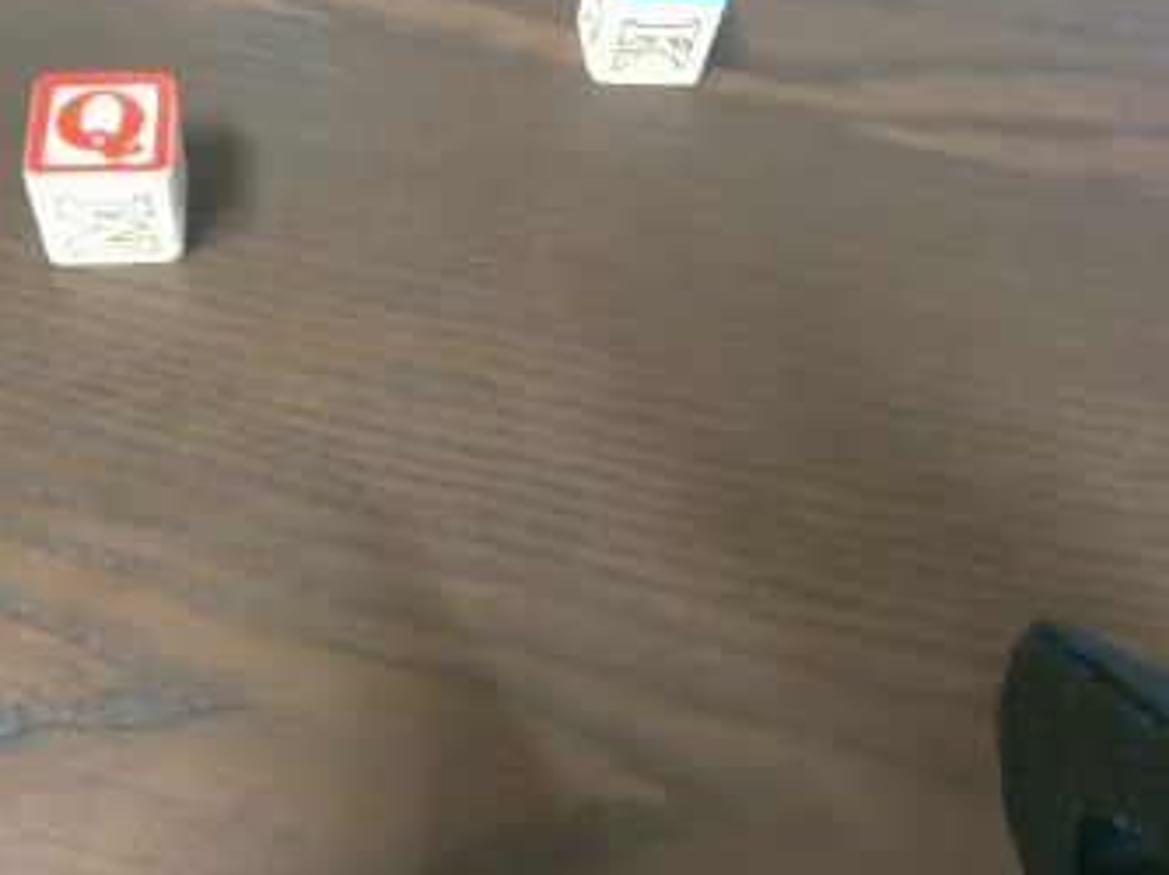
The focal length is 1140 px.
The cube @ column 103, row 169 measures 3.2 cm across.
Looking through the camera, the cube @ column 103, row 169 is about 23.3 cm away.
